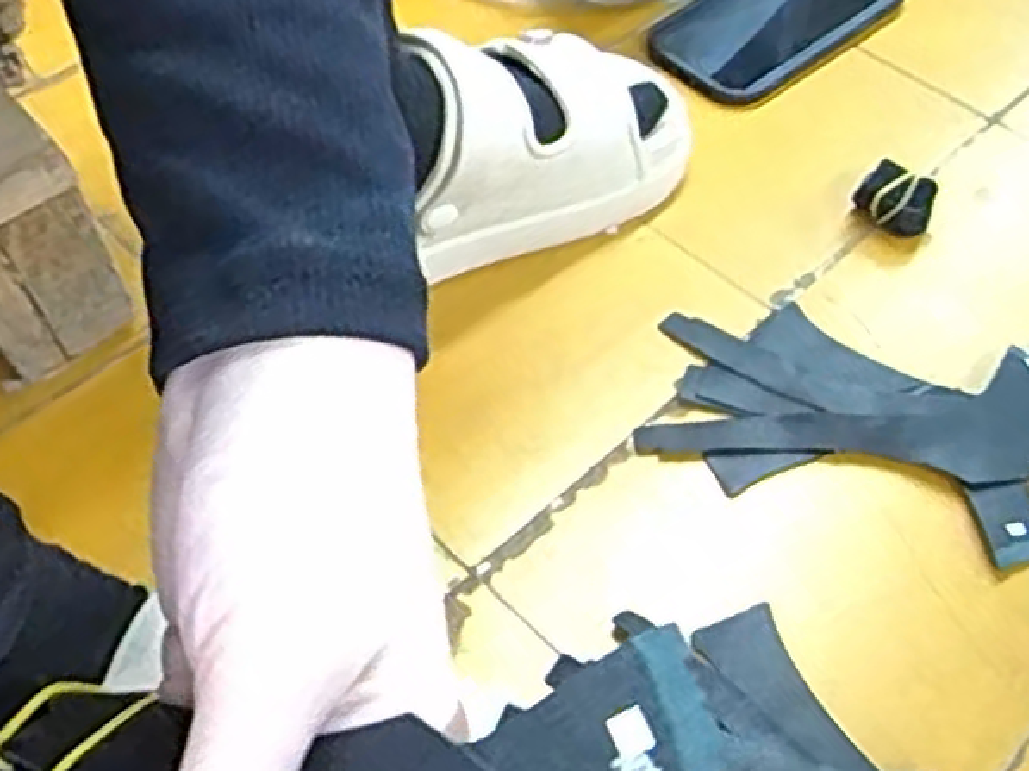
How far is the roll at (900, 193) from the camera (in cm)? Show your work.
Endpoints: (852, 194), (927, 227)
Real size ~ 4.3 cm
Size in pixels = sqrt((927 - 852)**2 + (227 - 194)**2) = 82 px
Focal length ~ 1140 px
Distance from the camera = focal length * real size / size in pixels = 1140 * 4.3 / 82 = 59.8 cm
